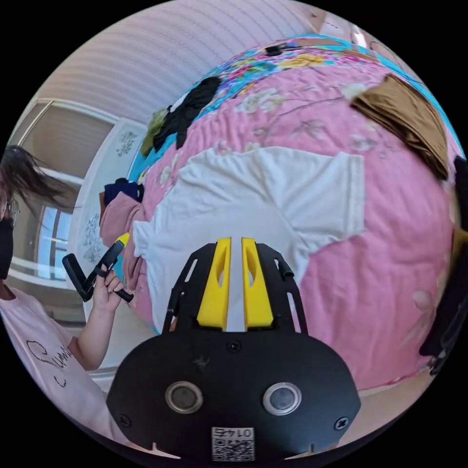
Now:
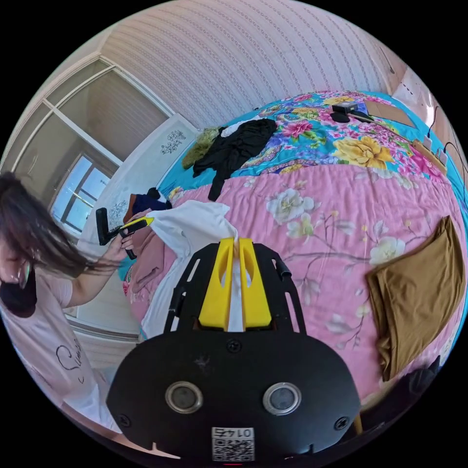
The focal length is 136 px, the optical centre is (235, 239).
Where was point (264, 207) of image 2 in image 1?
[233, 113]
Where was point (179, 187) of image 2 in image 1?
[145, 169]
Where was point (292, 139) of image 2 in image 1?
[238, 78]
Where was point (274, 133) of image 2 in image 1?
[220, 83]
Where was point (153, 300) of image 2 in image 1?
[151, 276]
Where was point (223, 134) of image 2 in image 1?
[172, 110]
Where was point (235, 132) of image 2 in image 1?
[183, 102]
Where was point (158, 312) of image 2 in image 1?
[160, 284]
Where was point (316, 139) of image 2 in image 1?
[259, 69]
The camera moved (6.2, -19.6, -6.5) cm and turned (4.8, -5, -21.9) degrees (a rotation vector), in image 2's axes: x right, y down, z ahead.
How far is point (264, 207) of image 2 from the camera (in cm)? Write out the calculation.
Match in image 1: (233, 113)
Lens distortion: too large to triangulate
Estimated depth ≈ 35.4 cm
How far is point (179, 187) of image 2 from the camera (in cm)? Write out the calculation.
Match in image 1: (145, 169)
Lens distortion: too large to triangulate
Estimated depth ≈ 81.2 cm
